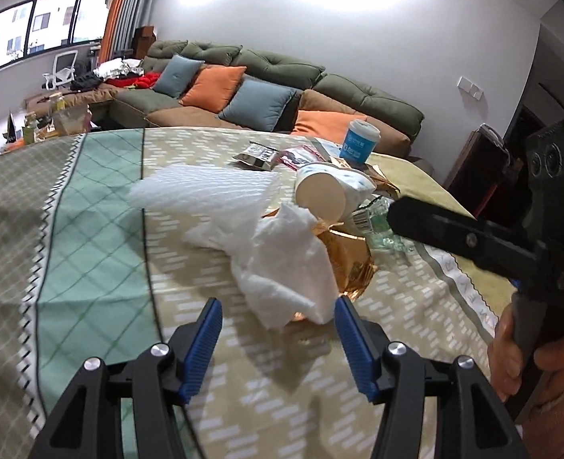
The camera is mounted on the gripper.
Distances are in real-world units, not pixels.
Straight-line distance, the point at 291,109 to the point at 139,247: one thousand four hundred forty-eight millimetres.
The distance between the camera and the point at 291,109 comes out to one thousand three hundred eighty-three millimetres.
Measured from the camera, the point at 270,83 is one thousand four hundred four millimetres away.
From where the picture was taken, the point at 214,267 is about one hundred sixty millimetres away.
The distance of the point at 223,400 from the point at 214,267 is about eighty-seven millimetres.
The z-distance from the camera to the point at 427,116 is one thousand two hundred forty-one millimetres.
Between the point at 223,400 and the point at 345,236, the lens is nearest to the point at 223,400.
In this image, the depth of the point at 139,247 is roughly one hundred fifty-one millimetres.
